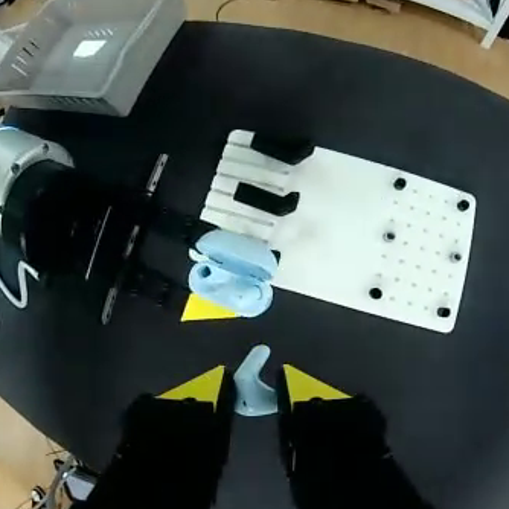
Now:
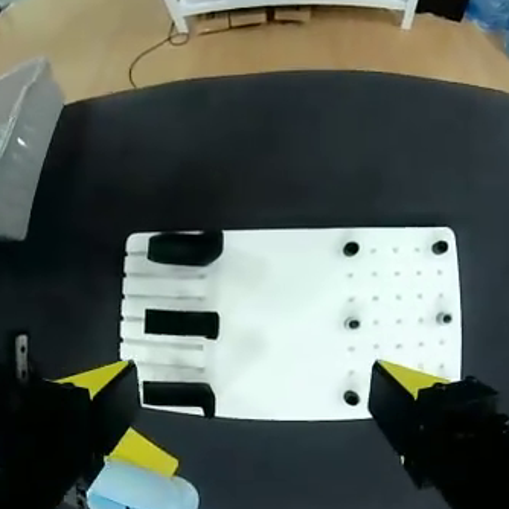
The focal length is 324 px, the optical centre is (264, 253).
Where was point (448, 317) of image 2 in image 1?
[458, 258]
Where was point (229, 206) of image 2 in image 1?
[317, 130]
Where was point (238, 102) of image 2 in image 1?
[339, 60]
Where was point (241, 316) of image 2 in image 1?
[310, 208]
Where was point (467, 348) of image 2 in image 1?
[468, 288]
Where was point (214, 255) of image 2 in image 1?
[301, 157]
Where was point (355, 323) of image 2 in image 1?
[391, 238]
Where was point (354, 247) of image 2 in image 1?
[402, 183]
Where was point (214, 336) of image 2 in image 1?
[291, 211]
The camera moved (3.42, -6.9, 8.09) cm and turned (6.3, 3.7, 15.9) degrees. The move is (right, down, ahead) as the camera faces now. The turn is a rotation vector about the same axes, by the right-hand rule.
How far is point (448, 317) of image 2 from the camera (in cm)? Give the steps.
Match in image 1: (458, 258)
Lens distortion: too large to triangulate
Estimated depth: about 23.1 cm
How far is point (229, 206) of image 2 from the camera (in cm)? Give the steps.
Match in image 1: (317, 130)
Lens distortion: too large to triangulate
Estimated depth: about 28.5 cm
